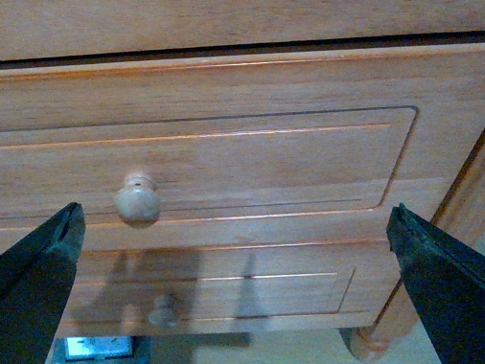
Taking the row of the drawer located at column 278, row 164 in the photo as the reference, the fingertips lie below it.
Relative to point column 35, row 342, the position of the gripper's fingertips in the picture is higher.
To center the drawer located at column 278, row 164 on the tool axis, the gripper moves 1.3 inches right and 1.7 inches down.
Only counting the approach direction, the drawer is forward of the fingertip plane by 3.5 inches.
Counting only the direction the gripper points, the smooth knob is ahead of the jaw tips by 3.0 inches.
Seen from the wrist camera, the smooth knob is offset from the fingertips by 1.6 inches left.
